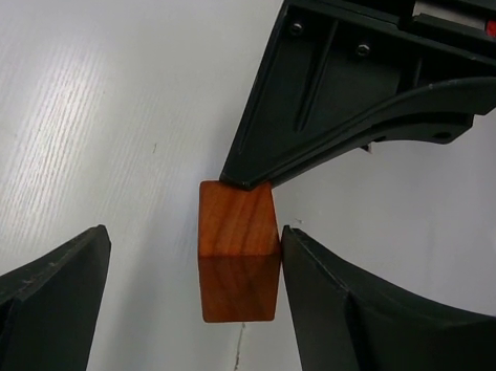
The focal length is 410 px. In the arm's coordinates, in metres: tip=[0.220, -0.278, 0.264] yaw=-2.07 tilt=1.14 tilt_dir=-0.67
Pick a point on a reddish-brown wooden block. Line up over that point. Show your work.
Reddish-brown wooden block: at (239, 239)
Going straight down, the gripper lands at: (193, 238)
Offset right in the picture: about 0.015 m
Offset up in the picture: about -0.001 m
Picture right, in the arm's axes = (cos(yaw), sin(yaw)) = (cos(-2.07), sin(-2.07)) = (-0.479, -0.878)
Picture up, in the arm's axes = (-sin(yaw), cos(yaw)) = (0.878, -0.479)
Move = offset right * picture right + offset up * picture up = 0.015 * (-0.479, -0.878) + (-0.001) * (0.878, -0.479) = (-0.008, -0.013) m
New position = tip + move = (0.220, -0.278) + (-0.008, -0.013) = (0.212, -0.291) m
Length of the move = sqrt((-0.008)^2 + (-0.013)^2) = 0.015 m
Lined up to begin with (within 0.02 m)? 0.015 < 0.02, so yes
